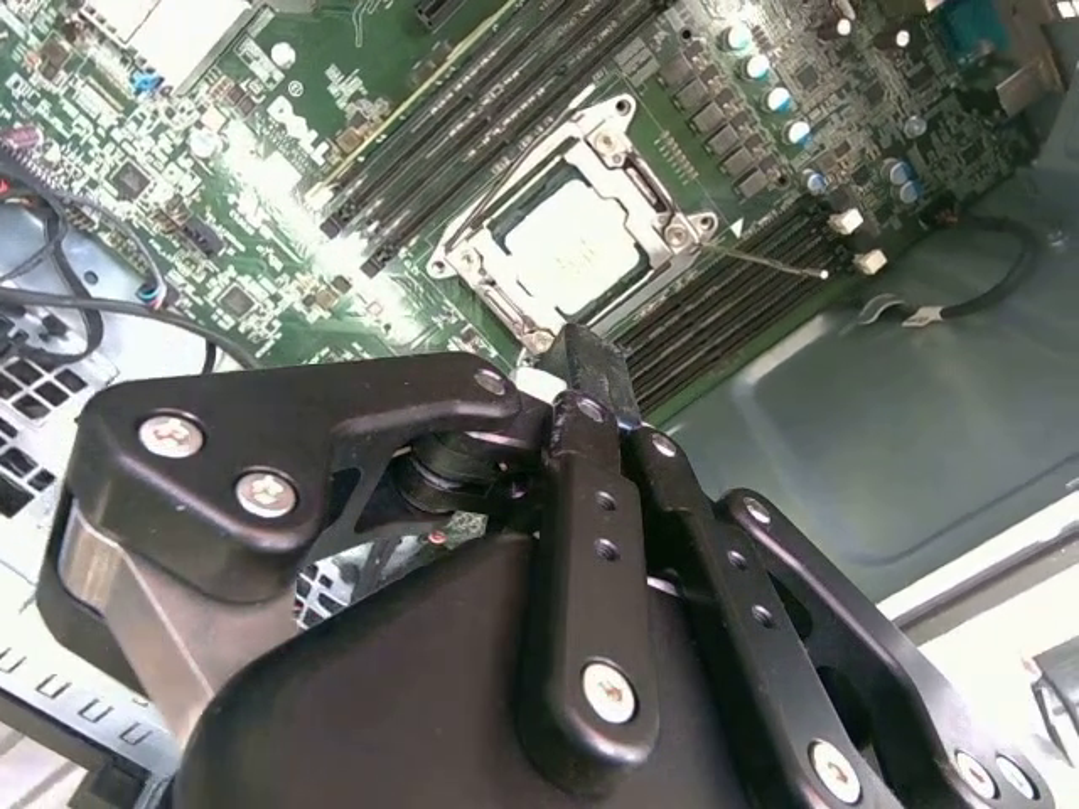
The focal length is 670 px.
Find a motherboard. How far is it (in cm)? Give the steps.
Pixel: (358, 177)
Endpoints: (107, 207), (961, 207)
Apparent span = 961 - 107 = 854 px
Real span: about 34.1 cm
Depth = focal length * real span / apparent span = 670 * 34.1 / 854 = 26.8 cm
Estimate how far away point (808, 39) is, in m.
0.241
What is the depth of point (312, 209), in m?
0.264
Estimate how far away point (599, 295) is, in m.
0.276
